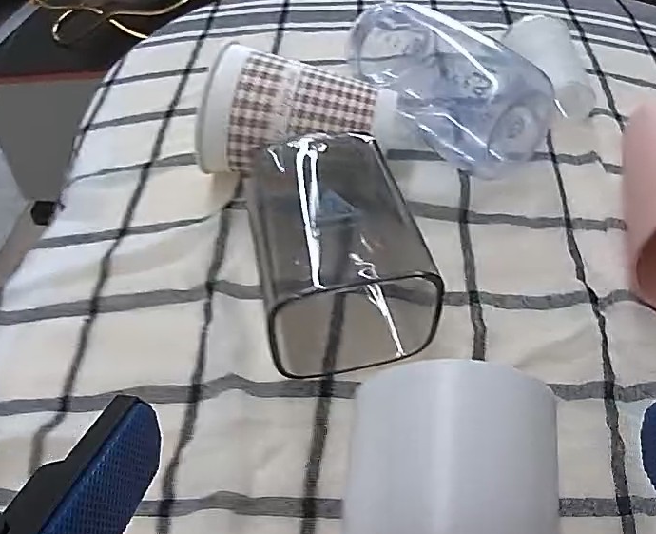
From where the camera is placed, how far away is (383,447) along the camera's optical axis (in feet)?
0.517

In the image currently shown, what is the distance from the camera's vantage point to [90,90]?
60.1 centimetres

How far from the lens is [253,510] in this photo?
0.655ft

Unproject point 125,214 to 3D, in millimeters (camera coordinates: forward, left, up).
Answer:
(302, 110, 27)

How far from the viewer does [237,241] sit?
0.283m

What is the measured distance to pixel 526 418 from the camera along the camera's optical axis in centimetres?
15.4

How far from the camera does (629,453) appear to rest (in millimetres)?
201

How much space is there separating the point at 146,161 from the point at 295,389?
0.174 metres

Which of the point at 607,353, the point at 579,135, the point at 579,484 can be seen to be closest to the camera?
the point at 579,484

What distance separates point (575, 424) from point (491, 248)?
3.89 inches

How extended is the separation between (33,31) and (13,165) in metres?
0.180

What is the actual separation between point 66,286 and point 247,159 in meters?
0.111

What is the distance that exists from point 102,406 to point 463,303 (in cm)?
16.5

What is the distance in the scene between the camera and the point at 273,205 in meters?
0.227

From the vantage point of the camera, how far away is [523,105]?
10.67 inches

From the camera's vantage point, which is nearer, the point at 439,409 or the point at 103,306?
the point at 439,409

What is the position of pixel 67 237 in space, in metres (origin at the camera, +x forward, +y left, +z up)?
(0.293, 0.141, 0.014)

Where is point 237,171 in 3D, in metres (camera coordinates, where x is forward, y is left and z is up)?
(0.318, 0.051, 0.052)

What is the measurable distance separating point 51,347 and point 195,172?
12.8cm

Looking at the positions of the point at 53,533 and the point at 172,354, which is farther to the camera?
the point at 172,354

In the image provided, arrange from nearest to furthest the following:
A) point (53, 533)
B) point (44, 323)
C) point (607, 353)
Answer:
point (53, 533) → point (607, 353) → point (44, 323)

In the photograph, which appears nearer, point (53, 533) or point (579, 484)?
point (53, 533)

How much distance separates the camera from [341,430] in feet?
0.723
